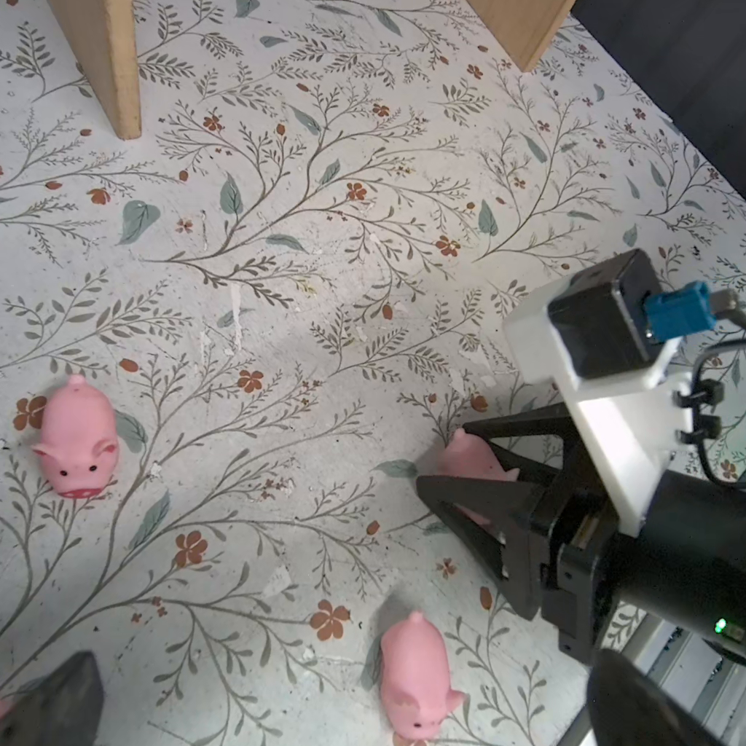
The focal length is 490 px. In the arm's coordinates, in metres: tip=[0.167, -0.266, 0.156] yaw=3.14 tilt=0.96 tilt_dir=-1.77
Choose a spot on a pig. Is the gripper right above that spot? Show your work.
Pig: at (78, 448)
Where the gripper would land: (249, 671)
Offset right in the image ≈ -0.082 m
Offset up in the image ≈ 0.080 m
Image right, in the arm's axes = (cos(yaw), sin(yaw)) = (cos(3.14), sin(3.14)) = (-1.000, 0.002)
Image up, in the arm's axes = (-sin(yaw), cos(yaw)) = (-0.002, -1.000)
Move = offset right × image right + offset up × image up = -0.082 × (-1.000, 0.002) + 0.080 × (-0.002, -1.000) = (0.082, -0.080) m
Target = tip + move = (0.167, -0.266) + (0.082, -0.080) = (0.249, -0.346) m
Length of the move = √(0.082² + (-0.080)²) = 0.115 m
Lined up (within 0.02 m)? 0.115 ≥ 0.02, so no
